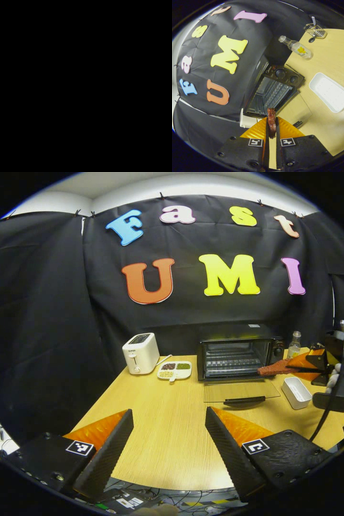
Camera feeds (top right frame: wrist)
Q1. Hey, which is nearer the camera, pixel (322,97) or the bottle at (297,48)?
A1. pixel (322,97)

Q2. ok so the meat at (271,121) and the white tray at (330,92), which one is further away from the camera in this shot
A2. white tray

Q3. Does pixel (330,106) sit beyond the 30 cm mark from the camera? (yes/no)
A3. no

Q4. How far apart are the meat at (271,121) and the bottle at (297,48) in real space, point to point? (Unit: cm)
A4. 34.5

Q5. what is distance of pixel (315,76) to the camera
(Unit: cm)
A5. 22.4

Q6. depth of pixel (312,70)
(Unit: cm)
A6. 27.9

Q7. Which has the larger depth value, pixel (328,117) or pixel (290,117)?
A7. pixel (290,117)

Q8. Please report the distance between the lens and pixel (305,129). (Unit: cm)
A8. 20.8

